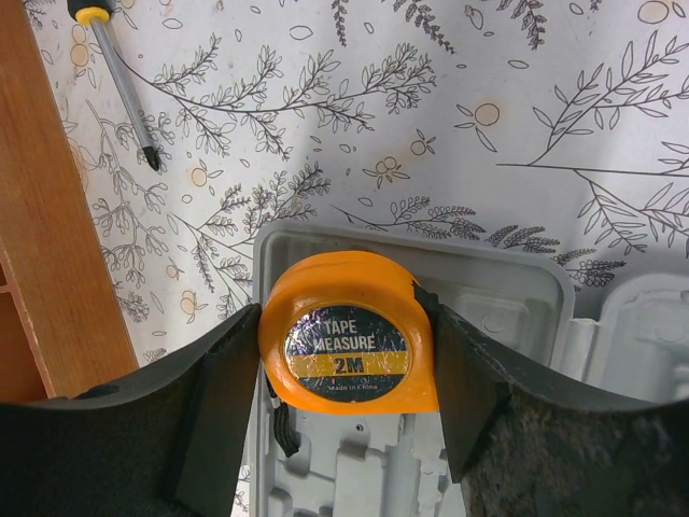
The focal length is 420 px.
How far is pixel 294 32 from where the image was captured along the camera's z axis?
17.2 cm

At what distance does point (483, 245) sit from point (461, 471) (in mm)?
84

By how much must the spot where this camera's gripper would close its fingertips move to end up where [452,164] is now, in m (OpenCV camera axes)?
(0.041, -0.057, 0.012)

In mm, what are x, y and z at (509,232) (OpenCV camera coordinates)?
(61, -12, 159)

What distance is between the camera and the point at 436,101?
159 millimetres

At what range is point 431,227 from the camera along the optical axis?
6.67 inches

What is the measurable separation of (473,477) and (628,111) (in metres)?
0.12

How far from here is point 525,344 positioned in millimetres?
157

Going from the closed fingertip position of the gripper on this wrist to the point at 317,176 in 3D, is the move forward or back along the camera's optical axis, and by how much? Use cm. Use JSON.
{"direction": "forward", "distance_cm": 3.3}

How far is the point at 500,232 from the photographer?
0.16 metres

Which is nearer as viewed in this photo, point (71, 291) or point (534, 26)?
point (534, 26)

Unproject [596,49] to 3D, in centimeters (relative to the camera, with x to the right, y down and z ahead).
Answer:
(8.2, -7.1, 13.7)

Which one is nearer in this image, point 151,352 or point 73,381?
point 73,381

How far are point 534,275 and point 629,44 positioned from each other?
8.0cm

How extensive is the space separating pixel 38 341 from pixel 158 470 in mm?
176

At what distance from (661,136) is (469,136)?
6.1 centimetres

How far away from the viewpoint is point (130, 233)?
229mm

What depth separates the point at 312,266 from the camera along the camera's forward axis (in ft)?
0.44

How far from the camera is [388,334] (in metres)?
0.13

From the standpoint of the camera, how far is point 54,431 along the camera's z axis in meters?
0.05

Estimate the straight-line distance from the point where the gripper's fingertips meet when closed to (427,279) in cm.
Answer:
3.4

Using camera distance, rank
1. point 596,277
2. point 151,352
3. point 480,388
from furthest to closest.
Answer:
point 151,352 > point 596,277 > point 480,388

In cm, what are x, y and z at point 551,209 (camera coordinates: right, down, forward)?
(7.4, -2.0, 15.2)

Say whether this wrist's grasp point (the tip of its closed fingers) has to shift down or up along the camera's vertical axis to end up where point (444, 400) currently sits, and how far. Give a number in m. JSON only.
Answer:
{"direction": "down", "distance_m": 0.024}

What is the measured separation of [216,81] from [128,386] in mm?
155

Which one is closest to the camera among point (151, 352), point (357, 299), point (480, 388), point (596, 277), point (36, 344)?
point (480, 388)

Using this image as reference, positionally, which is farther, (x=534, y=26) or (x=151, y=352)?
(x=151, y=352)
